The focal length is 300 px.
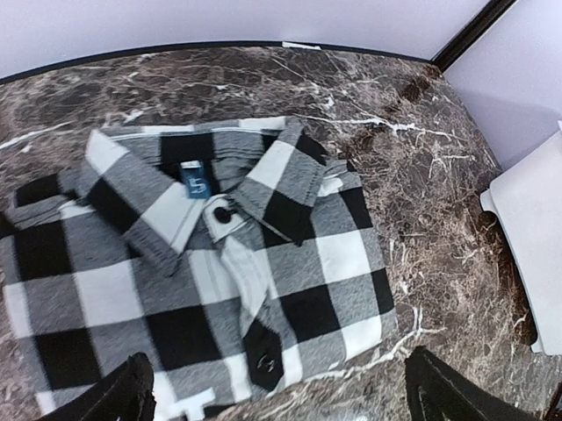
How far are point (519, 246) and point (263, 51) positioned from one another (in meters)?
0.436

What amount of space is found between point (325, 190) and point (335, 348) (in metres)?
0.118

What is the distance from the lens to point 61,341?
0.133m

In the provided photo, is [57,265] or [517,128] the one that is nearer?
[57,265]

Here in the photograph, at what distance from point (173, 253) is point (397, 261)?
0.217m

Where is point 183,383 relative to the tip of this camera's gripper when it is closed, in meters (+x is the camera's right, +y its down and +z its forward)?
(-0.056, 0.048, 0.061)

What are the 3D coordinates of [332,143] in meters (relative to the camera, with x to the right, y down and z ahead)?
(0.063, -0.073, 0.312)

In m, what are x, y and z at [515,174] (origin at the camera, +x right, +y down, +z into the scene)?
(0.331, -0.051, 0.317)

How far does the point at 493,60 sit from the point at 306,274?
0.630 meters

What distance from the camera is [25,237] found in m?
0.142

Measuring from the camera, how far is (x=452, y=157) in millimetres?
395

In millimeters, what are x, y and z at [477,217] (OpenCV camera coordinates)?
(293, 9, 365)

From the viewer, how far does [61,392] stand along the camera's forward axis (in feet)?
0.397

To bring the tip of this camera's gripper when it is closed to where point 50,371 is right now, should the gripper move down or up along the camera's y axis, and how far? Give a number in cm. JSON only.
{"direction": "down", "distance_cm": 3.8}

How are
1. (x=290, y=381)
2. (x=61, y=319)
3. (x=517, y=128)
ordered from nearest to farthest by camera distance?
(x=61, y=319) < (x=290, y=381) < (x=517, y=128)

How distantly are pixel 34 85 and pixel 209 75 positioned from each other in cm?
18.8

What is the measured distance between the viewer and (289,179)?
213 millimetres

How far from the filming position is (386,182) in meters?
0.318

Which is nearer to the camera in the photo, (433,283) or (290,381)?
(290,381)

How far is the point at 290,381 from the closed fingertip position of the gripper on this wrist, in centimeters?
10.4

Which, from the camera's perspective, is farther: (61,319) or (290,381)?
(290,381)

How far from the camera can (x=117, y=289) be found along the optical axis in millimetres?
155

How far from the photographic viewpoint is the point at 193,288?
171 millimetres

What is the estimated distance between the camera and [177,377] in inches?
6.03

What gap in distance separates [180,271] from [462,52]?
70.7cm

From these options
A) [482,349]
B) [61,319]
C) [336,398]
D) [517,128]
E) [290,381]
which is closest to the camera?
[61,319]

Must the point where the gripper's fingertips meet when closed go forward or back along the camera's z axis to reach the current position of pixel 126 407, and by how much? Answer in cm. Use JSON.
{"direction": "back", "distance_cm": 1.9}
